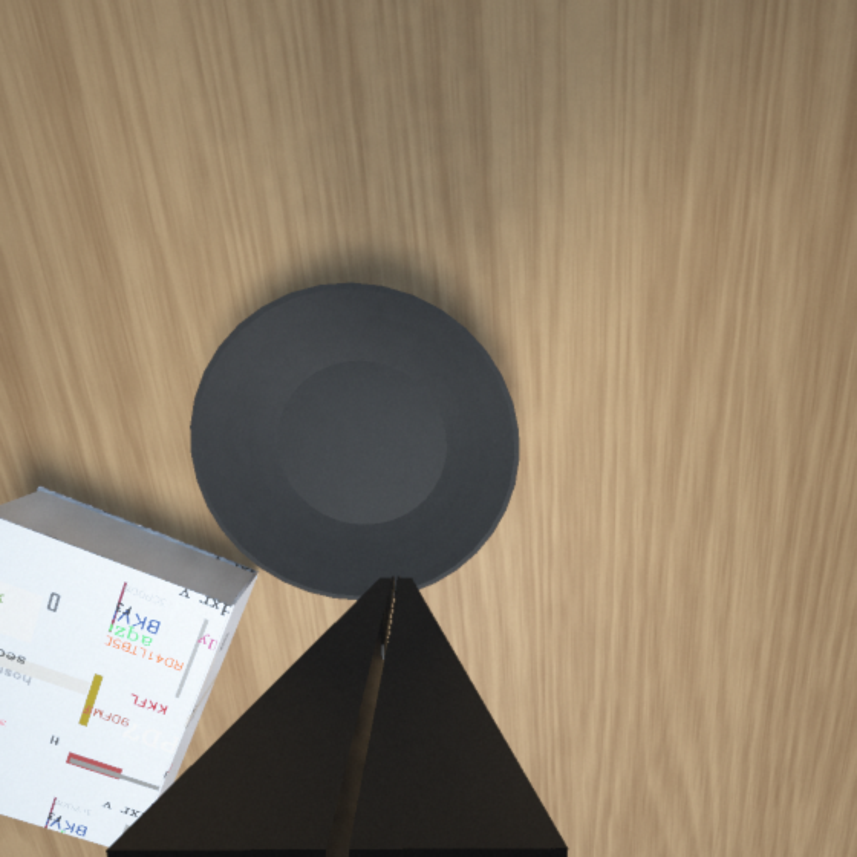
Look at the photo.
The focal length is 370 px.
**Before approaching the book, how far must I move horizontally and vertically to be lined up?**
Left: 18.3 centimeters, down: 10.7 centimeters.

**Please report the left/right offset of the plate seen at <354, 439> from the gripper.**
Left: 3.4 centimeters.

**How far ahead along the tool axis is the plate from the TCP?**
11.5 centimeters.

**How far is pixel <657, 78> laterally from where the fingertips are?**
Right: 12.7 centimeters.

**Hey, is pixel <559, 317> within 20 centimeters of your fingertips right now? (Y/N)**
Y.

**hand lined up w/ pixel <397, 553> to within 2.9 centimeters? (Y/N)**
N.

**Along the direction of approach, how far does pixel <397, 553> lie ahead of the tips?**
10.8 centimeters.

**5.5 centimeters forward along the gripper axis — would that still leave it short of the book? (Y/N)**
Y.

